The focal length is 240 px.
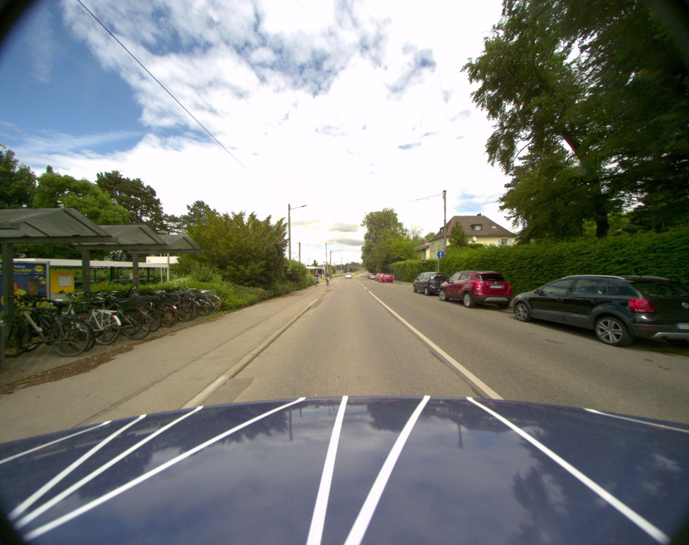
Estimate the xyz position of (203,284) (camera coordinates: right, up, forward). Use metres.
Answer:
(-6.47, -0.41, 11.01)

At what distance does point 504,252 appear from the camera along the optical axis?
14.1 meters

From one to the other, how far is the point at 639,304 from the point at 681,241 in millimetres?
4363

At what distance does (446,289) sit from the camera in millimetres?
12790

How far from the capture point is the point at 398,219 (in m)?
74.8

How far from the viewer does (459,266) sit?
1895 centimetres

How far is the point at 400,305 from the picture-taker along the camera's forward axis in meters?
12.1

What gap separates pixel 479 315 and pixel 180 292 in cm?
1187

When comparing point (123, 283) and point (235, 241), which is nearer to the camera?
point (235, 241)

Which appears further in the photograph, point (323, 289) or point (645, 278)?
point (323, 289)

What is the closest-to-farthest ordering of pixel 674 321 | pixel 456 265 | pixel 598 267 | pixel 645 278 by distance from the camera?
pixel 674 321
pixel 645 278
pixel 598 267
pixel 456 265

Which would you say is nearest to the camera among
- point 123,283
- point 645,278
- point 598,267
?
point 645,278

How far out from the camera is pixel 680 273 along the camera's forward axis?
6.61m

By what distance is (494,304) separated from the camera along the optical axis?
9.91m

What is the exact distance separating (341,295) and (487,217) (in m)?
38.7

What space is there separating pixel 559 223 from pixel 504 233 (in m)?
26.6

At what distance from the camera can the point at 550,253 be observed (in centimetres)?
1091

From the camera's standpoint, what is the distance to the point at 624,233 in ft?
131

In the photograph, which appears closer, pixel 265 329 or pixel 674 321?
pixel 674 321

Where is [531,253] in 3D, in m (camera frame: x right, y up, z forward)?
(9.07, 1.07, 11.83)

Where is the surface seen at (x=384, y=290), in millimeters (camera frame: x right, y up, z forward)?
(3561, -1374, 22269)

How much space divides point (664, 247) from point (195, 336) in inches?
535

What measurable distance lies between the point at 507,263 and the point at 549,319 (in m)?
7.93
